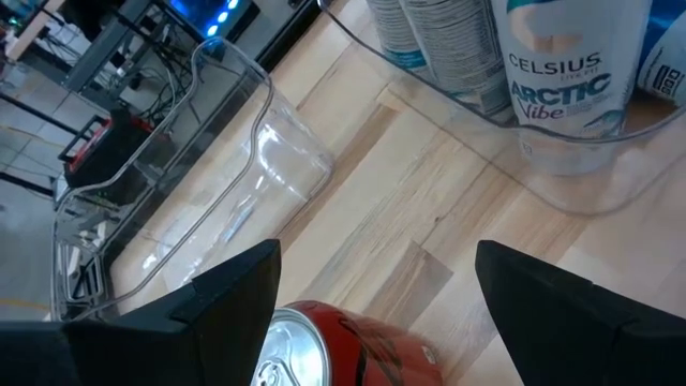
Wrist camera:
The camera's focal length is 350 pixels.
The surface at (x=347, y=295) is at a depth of 27.6 centimetres.
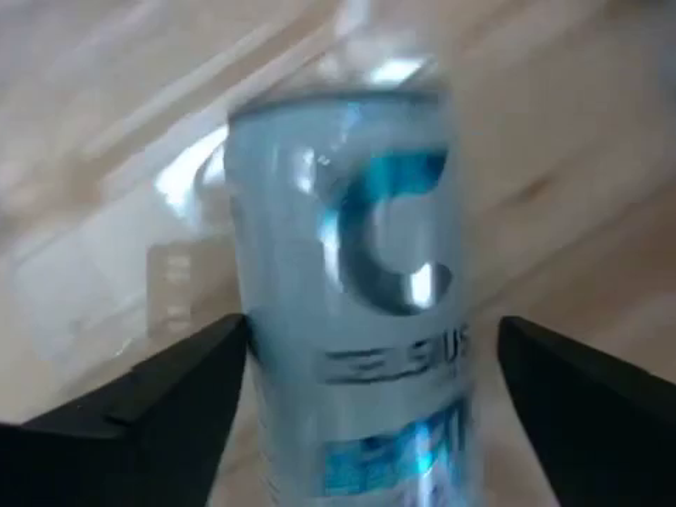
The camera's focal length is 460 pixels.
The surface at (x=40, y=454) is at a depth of 4.2 centimetres.
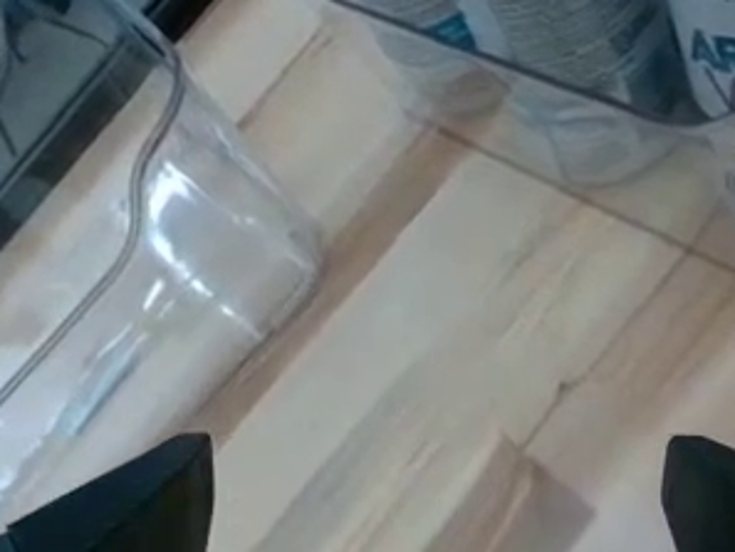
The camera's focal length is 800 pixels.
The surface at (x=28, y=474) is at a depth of 37.0 centimetres.
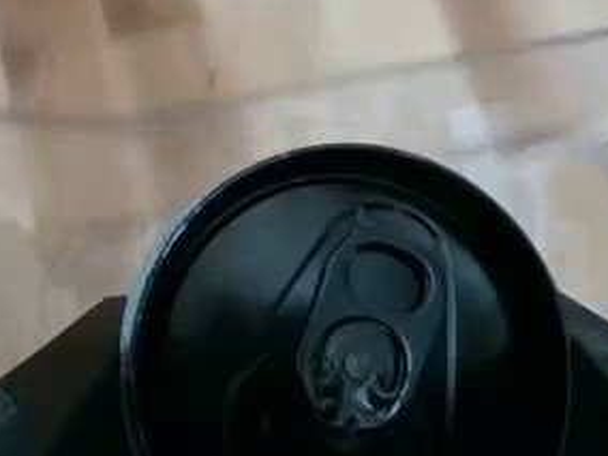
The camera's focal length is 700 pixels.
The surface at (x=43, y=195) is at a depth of 25.6 centimetres.
